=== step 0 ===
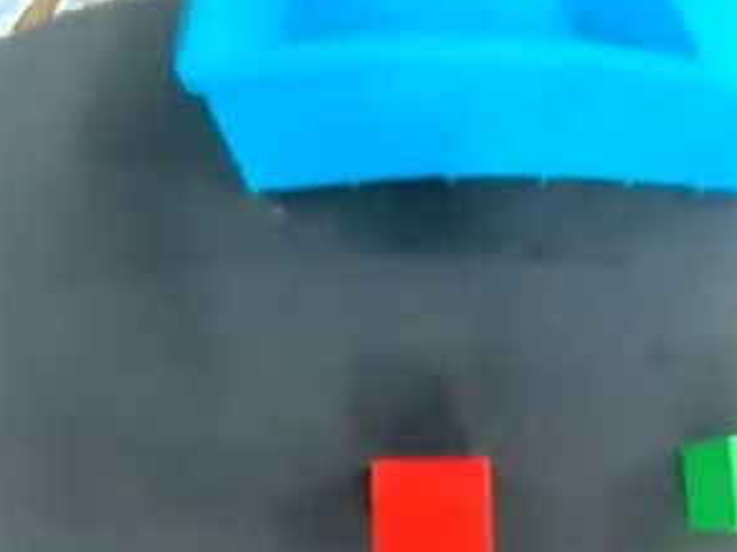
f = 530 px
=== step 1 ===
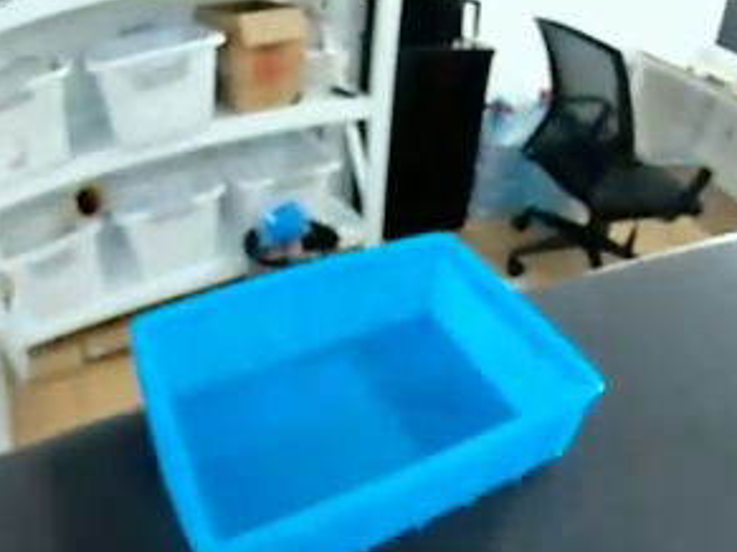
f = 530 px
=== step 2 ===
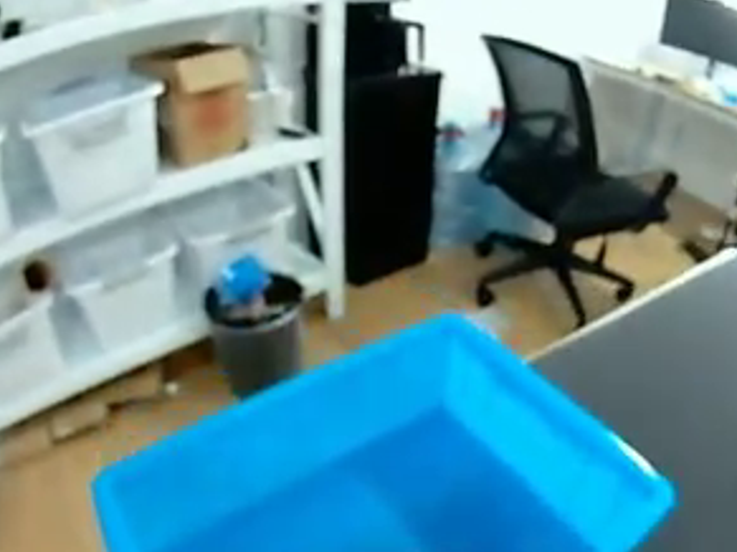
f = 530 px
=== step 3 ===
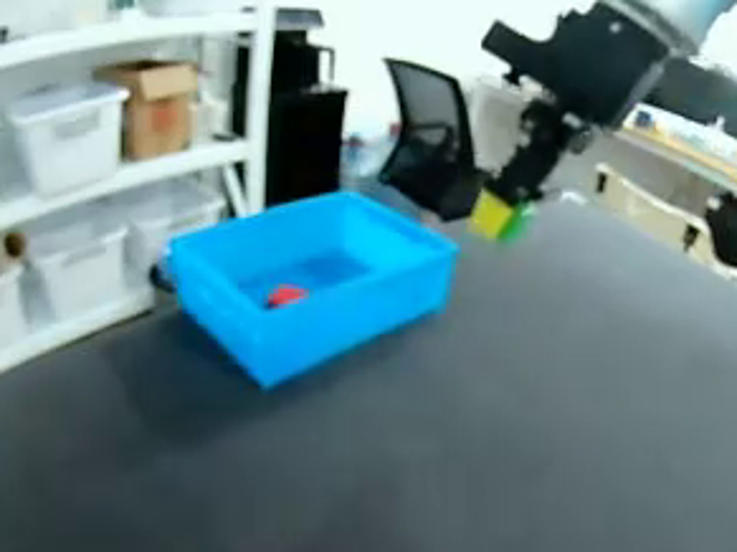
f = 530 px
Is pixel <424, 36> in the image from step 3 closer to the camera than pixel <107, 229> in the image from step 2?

No

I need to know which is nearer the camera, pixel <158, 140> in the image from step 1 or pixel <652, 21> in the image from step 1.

Pixel <158, 140> in the image from step 1

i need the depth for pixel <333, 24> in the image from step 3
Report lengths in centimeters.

217.4 centimetres

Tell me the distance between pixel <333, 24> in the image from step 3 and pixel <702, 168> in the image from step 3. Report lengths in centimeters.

175.4 centimetres

